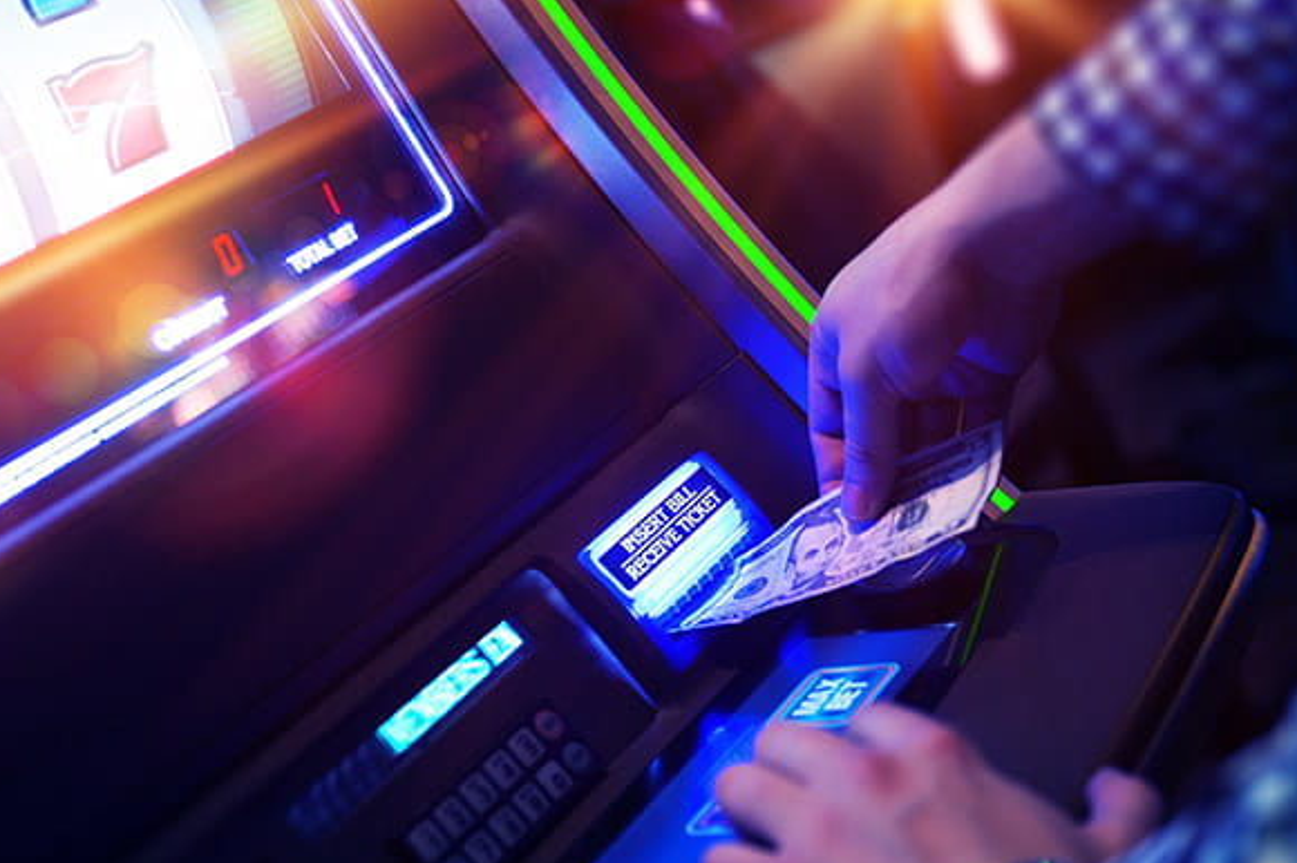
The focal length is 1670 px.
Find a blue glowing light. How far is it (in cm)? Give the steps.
Position in the image: (674, 539)
Edges: (613, 589), (736, 490)
Span in pixels = √((736 − 613)² + (589 − 490)²) = 158 px
Actual span ≈ 6.2 cm
Depth = focal length × actual span ÷ span in pixels = 1670 × 6.2 ÷ 158 = 65.5 cm
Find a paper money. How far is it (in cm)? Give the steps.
Position in the image: (868, 548)
Edges: (676, 629), (1000, 459)
Span in pixels = √((1000 − 676)² + (629 − 459)²) = 366 px
Actual span ≈ 14.1 cm
Depth = focal length × actual span ÷ span in pixels = 1670 × 14.1 ÷ 366 = 64.3 cm
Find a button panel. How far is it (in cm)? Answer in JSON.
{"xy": [499, 805], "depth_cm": 58.6}
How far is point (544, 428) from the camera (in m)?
0.656
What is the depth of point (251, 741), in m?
0.580
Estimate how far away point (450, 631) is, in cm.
61.3
